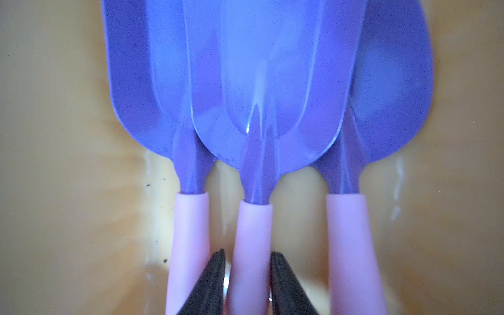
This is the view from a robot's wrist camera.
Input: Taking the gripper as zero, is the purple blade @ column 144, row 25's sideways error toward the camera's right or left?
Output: left
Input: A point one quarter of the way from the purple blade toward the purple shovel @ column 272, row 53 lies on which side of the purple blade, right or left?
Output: right
